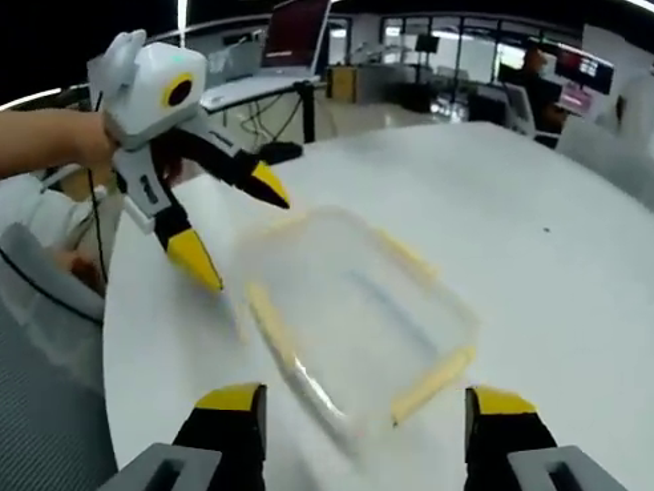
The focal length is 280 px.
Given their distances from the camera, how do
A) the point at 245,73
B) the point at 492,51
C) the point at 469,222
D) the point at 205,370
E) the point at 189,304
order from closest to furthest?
the point at 205,370, the point at 189,304, the point at 469,222, the point at 492,51, the point at 245,73

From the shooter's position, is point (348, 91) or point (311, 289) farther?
point (348, 91)

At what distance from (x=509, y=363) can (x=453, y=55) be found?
5.191 m

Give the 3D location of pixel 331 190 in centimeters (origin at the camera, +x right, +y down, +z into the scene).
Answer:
(0.6, -8.3, 42.6)

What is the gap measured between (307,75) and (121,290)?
560 mm

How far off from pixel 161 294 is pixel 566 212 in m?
0.632

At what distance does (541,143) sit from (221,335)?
8.002 ft

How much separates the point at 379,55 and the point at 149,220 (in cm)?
550.1

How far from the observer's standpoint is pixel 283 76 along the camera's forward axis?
0.640 m

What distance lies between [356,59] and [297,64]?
199.39 inches

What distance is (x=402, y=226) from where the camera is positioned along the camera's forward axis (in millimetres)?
342

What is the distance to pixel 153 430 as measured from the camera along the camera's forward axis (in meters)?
0.160

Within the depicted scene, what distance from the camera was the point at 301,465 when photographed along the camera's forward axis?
0.146 metres

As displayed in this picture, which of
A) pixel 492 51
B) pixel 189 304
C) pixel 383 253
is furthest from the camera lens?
pixel 492 51

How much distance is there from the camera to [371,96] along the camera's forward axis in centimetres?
438.2

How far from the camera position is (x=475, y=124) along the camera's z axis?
833mm

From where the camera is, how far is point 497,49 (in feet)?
10.005

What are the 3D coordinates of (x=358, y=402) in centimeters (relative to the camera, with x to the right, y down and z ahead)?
(2.0, 11.3, 18.0)

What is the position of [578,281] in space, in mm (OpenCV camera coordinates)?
(308, 39, 242)

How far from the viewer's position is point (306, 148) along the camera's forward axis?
0.597 m

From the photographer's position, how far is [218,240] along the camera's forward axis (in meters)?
0.347

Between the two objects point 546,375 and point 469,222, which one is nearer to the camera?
point 546,375

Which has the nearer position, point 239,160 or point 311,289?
point 239,160
